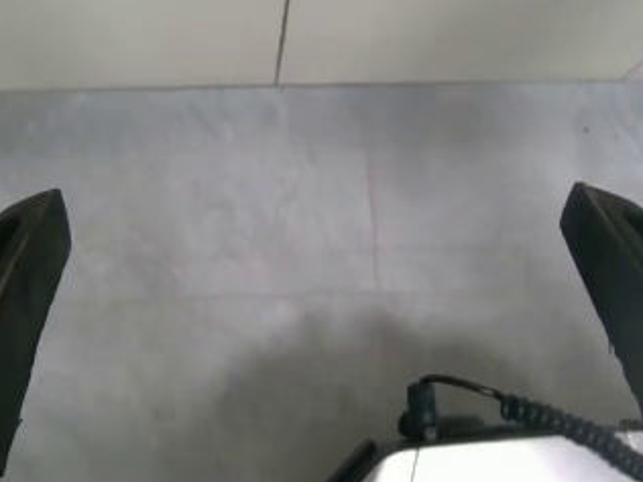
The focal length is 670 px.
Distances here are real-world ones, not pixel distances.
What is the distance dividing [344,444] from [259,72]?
1.398 feet

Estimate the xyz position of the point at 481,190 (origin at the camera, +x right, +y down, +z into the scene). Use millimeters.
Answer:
(198, -63, 847)

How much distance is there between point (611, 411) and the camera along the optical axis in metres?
0.818

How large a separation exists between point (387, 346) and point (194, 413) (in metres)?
0.238

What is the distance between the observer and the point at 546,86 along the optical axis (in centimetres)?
88.9

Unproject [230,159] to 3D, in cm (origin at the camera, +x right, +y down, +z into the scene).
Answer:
(-11.2, -10.0, 81.1)

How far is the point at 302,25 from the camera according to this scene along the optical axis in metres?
0.600

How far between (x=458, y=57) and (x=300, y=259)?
0.288 metres

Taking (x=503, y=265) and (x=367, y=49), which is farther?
(x=503, y=265)

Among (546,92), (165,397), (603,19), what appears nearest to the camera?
(603,19)

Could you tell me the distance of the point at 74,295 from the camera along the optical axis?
757 mm

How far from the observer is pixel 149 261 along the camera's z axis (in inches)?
30.53

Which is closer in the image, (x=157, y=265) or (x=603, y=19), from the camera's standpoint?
(x=603, y=19)

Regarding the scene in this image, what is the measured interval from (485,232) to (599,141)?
0.656 ft

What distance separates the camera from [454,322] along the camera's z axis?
31.92 inches

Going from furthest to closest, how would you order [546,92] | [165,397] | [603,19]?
1. [546,92]
2. [165,397]
3. [603,19]

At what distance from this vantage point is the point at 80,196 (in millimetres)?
777

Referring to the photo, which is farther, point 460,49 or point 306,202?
point 306,202

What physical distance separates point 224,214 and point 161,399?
0.229m

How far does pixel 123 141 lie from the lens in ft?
2.610

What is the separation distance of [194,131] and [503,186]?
0.392 metres

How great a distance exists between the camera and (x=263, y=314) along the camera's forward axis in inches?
30.81

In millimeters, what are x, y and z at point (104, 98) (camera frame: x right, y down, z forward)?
(-268, -176, 803)
